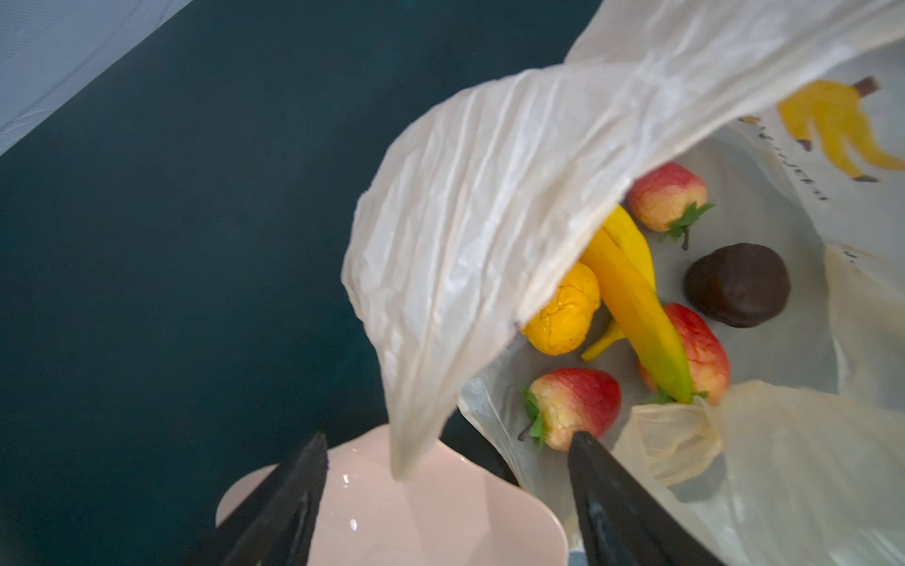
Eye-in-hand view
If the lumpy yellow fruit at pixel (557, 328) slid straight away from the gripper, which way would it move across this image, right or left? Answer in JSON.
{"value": "right"}
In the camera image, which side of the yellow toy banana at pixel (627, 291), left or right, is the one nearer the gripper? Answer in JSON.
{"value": "left"}
